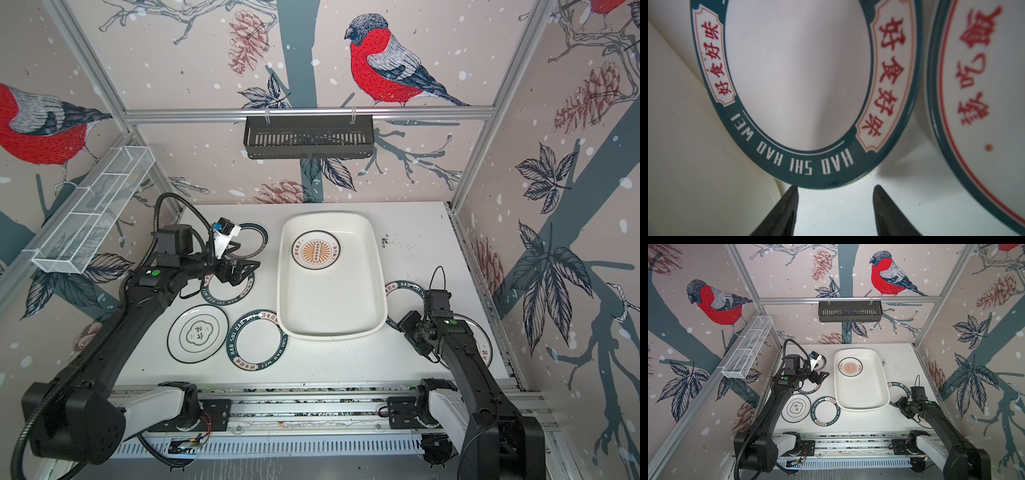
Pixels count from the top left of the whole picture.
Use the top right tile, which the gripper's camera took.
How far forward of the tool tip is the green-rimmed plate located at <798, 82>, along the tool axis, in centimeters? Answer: 4.2 centimeters.
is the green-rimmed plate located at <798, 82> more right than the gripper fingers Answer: No.
